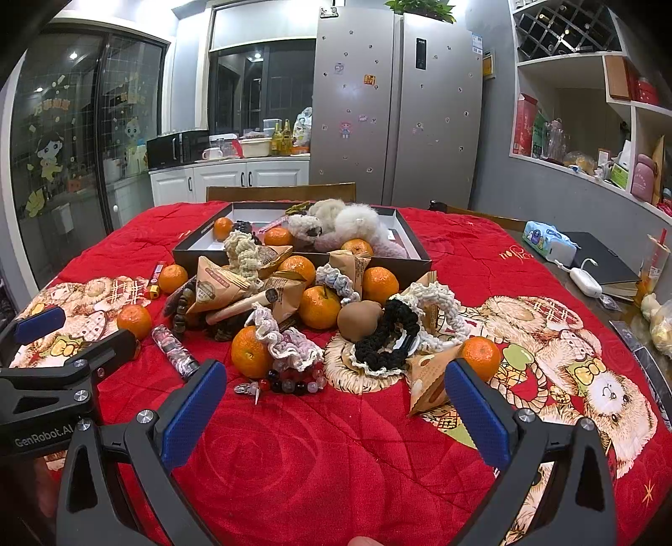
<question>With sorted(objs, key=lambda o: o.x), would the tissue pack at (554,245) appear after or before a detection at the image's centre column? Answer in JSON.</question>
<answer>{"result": "after"}</answer>
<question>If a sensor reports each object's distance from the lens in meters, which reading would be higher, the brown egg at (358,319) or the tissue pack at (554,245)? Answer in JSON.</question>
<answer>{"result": "the tissue pack"}</answer>
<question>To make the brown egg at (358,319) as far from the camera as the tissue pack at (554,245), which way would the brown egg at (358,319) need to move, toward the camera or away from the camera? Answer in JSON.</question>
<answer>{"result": "away from the camera"}</answer>
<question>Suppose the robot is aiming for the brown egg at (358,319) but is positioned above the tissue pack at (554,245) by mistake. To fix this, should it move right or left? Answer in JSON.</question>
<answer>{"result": "left"}</answer>
